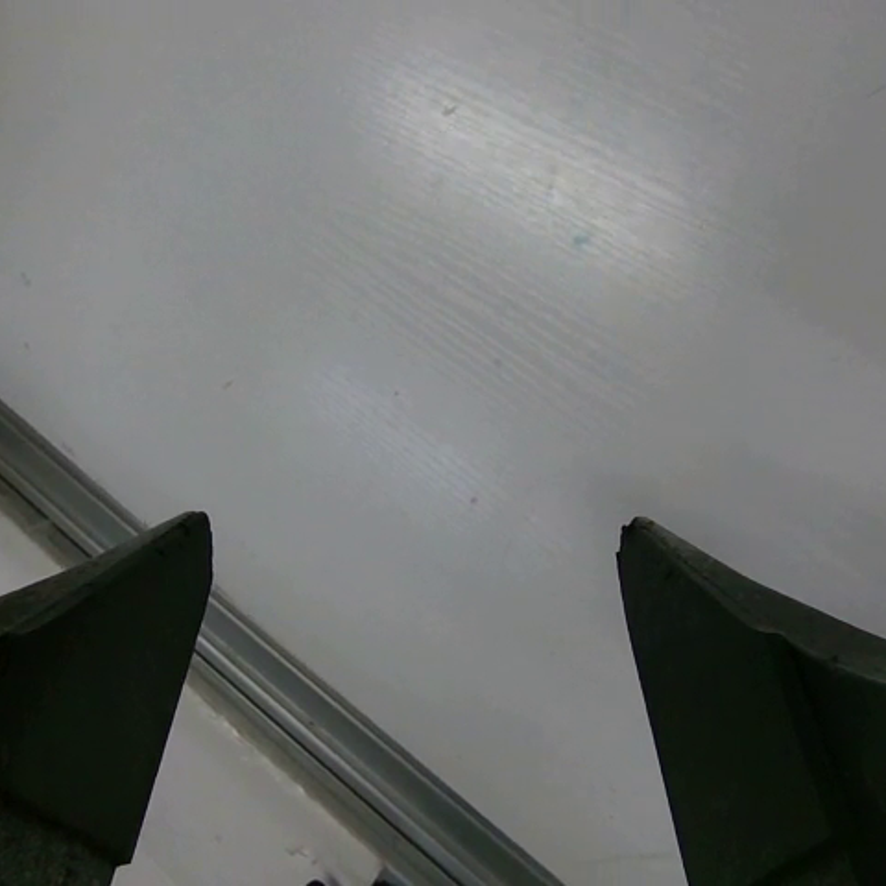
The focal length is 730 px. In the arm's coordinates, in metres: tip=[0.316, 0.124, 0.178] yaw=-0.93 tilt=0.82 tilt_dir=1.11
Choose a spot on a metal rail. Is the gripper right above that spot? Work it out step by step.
Metal rail: at (431, 838)
Where the gripper would land: (604, 428)
Gap right in the image ≈ -0.082 m
Gap up in the image ≈ -0.221 m
Image right, in the arm's axes = (cos(yaw), sin(yaw)) = (cos(-0.93), sin(-0.93)) = (0.598, -0.802)
Image up, in the arm's axes = (-sin(yaw), cos(yaw)) = (0.802, 0.598)
Move = gap right · image right + gap up · image up = -0.082 · (0.598, -0.802) + (-0.221) · (0.802, 0.598) = (-0.226, -0.066) m
New position = tip + move = (0.316, 0.124) + (-0.226, -0.066) = (0.090, 0.058) m
Length of the move = √((-0.226)² + (-0.066)²) = 0.235 m
Lined up (within 0.02 m)? 0.235 ≥ 0.02, so no
